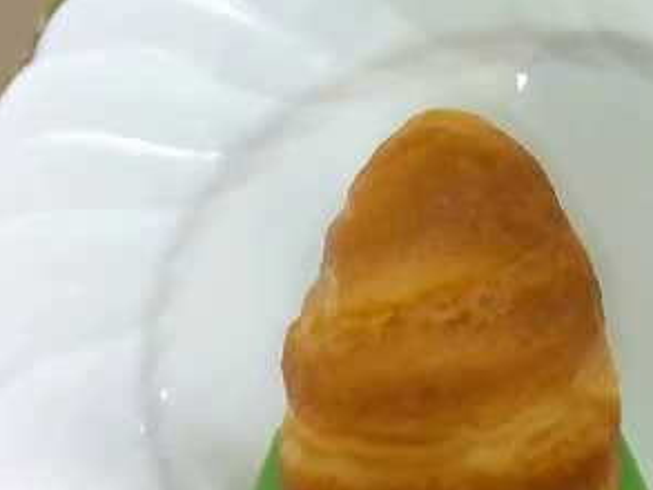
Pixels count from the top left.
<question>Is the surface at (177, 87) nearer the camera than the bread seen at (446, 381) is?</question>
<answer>No</answer>
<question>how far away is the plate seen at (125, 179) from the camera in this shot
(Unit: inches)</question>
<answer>Close to 5.4 in.</answer>
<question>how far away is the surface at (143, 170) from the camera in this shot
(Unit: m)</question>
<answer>Estimated at 0.135 m.</answer>
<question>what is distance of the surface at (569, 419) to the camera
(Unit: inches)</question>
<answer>It's about 4.1 in away.</answer>
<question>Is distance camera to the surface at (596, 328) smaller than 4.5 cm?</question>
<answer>No</answer>
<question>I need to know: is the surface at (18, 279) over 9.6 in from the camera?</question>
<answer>No</answer>
